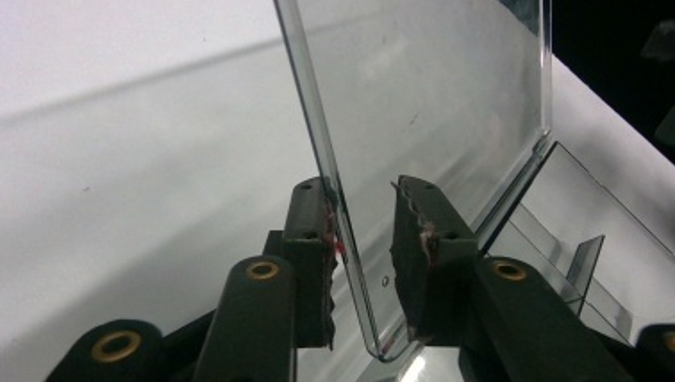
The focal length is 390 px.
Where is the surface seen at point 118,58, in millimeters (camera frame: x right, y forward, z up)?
(-102, 179, 62)

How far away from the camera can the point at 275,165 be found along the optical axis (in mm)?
185

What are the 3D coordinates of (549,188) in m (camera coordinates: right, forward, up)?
(0.148, 0.274, 0.002)

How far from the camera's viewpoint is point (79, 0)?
18.6cm

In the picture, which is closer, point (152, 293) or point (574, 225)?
point (152, 293)

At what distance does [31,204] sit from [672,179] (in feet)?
1.67

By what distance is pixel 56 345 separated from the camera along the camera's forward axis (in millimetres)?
113

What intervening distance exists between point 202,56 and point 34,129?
0.285 feet

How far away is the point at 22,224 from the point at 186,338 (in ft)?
0.34

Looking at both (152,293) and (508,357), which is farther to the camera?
(152,293)

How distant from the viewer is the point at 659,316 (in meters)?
0.23

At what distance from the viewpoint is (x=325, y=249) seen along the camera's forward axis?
8.0cm

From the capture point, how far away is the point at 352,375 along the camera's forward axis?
14.7cm

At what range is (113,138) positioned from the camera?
0.16m

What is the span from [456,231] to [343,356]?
3.76 inches

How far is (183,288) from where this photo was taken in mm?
138

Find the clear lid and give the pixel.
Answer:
(422, 118)

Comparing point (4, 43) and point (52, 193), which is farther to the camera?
point (4, 43)
